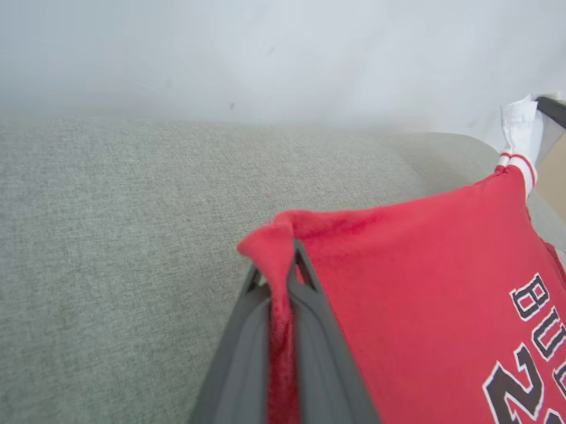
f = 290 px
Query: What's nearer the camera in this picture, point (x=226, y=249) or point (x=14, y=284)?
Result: point (x=14, y=284)
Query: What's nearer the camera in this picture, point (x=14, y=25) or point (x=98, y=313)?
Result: point (x=98, y=313)
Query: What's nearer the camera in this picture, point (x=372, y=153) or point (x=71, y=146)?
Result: point (x=71, y=146)
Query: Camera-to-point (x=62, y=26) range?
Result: ~24.5 cm
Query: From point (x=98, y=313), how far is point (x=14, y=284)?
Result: ~3.7 cm
